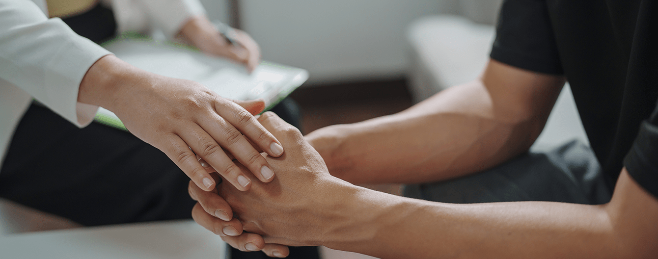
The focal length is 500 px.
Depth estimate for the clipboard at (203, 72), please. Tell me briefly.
0.612 meters.
